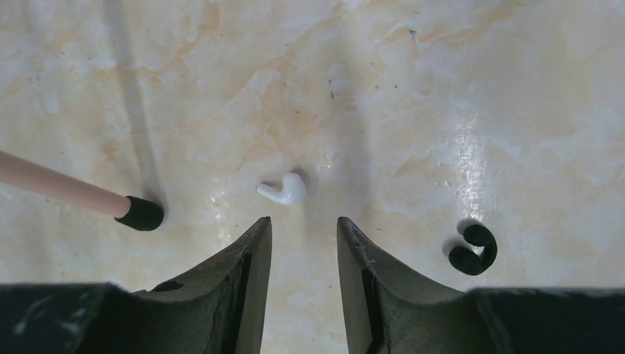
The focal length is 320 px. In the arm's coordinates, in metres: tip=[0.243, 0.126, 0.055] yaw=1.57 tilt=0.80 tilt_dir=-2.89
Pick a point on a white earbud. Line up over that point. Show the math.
White earbud: at (290, 197)
Where the gripper would land: (323, 206)
Offset right in the image ~ -0.019 m
Offset up in the image ~ 0.005 m
Image right, in the arm's axes = (cos(yaw), sin(yaw)) = (cos(1.57), sin(1.57)) = (0.001, 1.000)
Image up, in the arm's axes = (-sin(yaw), cos(yaw)) = (-1.000, 0.001)
Move = offset right * image right + offset up * image up = -0.019 * (0.001, 1.000) + 0.005 * (-1.000, 0.001) = (-0.005, -0.019) m
Target = tip + move = (0.243, 0.126) + (-0.005, -0.019) = (0.238, 0.107) m
Distance to move = sqrt((-0.005)**2 + (-0.019)**2) = 0.01965 m
Lined up before moving (within 0.02 m)? 0.01965 < 0.02, so yes
